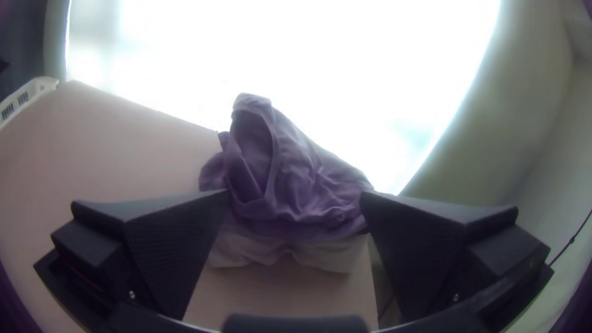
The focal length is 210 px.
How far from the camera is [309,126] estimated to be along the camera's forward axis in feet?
2.374

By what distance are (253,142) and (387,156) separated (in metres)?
0.620

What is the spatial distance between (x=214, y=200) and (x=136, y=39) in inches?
33.87

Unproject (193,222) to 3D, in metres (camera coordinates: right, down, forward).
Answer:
(-0.040, 0.031, 0.070)

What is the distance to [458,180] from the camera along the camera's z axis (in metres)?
0.716

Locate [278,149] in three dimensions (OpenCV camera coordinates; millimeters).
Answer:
(-27, 12, 310)

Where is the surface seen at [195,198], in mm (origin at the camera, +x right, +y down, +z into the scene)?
(-39, 22, 73)

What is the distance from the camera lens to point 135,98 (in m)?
0.587

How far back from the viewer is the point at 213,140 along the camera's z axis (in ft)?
1.767

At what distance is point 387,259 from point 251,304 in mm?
281

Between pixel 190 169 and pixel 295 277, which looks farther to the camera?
pixel 190 169

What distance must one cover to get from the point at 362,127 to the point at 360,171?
376 mm

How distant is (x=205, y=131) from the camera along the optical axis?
559 mm

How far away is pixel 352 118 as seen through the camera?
2.284ft

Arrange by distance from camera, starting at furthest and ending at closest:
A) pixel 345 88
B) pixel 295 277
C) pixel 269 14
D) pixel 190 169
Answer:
pixel 345 88
pixel 269 14
pixel 190 169
pixel 295 277

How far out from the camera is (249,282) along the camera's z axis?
0.276 m

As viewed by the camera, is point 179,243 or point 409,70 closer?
point 179,243

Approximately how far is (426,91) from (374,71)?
0.681 ft

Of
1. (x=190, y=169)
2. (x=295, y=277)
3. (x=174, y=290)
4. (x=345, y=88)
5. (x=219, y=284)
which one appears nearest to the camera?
(x=174, y=290)

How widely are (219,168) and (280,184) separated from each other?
0.096 m

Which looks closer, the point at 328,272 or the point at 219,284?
the point at 219,284

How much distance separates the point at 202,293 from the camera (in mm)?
231

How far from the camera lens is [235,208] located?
26.7cm
